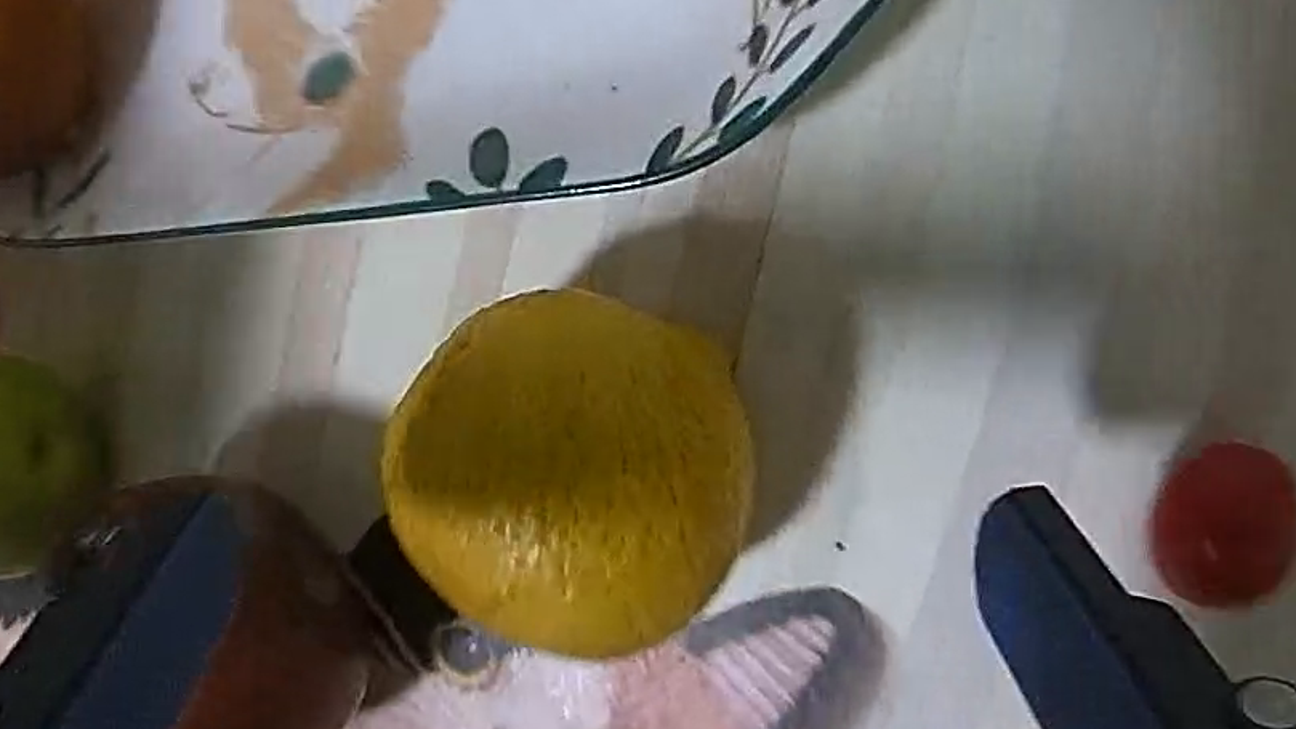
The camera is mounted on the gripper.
If the small red tomato at (x=1231, y=511) were moved to exactly where the green apple at (x=2, y=462) is, would it look smaller in the photo? Yes.
Along a one-metre shelf, which could you line up fewer of, end to end: the yellow lemon at (x=572, y=447) or the small red tomato at (x=1231, y=511)? The yellow lemon.
If an opening were sized for the yellow lemon at (x=572, y=447) but the small red tomato at (x=1231, y=511) needed to pass through, would it be too wide or too narrow? Too wide.
After turning this image 90 degrees to the right, is the green apple at (x=2, y=462) in the top or bottom half? Top.
After spinning the image a full circle, would the green apple at (x=2, y=462) lie right or left of centre? Left.
If someone accidentally deleted half the image and the small red tomato at (x=1231, y=511) vanished, which half went, right or left? Right.
